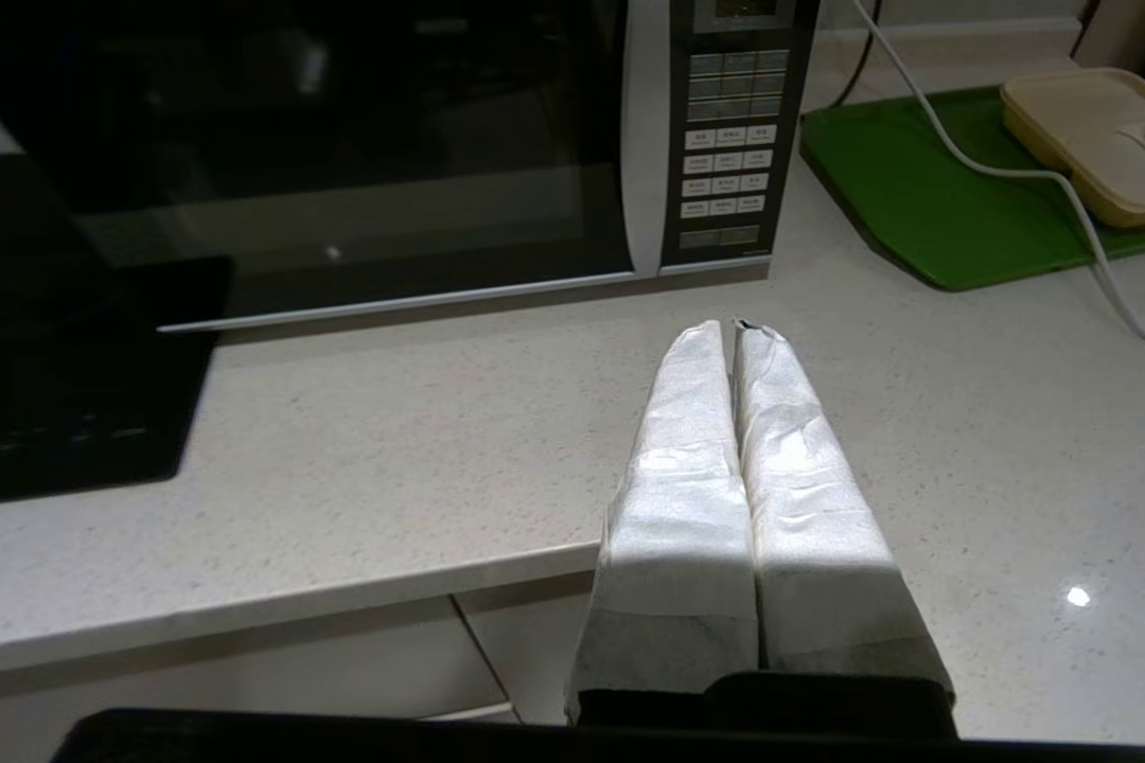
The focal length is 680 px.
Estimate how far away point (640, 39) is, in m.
0.39
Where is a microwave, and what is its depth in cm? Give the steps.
Pixel: (416, 152)
Endpoints: (34, 165), (788, 165)
Size in the image = 788 − 34 = 754 px
True size ≈ 47.8 cm
Distance from the camera = focal length × true size ÷ size in the image = 680 × 47.8 ÷ 754 = 43.1 cm
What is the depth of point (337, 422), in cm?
50.9
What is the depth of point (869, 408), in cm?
51.2
